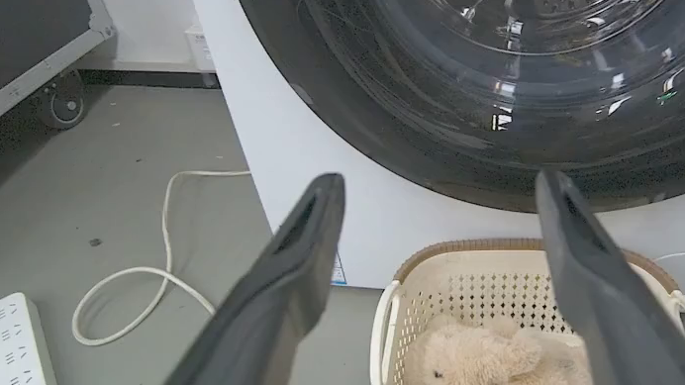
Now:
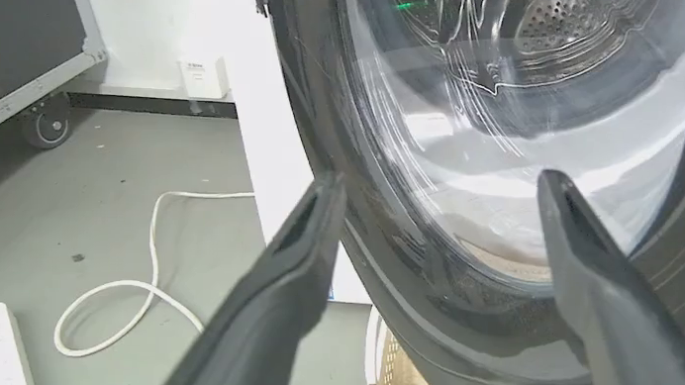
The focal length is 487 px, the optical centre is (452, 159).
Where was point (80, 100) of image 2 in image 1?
[94, 77]
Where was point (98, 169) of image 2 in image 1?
[114, 149]
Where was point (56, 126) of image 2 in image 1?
[71, 106]
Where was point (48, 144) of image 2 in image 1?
[65, 124]
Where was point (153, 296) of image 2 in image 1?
[168, 282]
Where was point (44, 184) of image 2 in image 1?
[61, 166]
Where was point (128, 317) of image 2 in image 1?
[143, 304]
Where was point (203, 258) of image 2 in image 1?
[216, 241]
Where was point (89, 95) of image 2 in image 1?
[102, 71]
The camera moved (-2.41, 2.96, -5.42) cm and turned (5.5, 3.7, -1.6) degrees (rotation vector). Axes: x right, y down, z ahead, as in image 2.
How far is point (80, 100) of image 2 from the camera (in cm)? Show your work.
In image 1: (94, 77)
Lens distortion: too large to triangulate
Depth ≈ 120.5 cm
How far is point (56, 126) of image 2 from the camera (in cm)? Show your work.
In image 1: (71, 106)
Lens distortion: too large to triangulate
Depth ≈ 107.0 cm
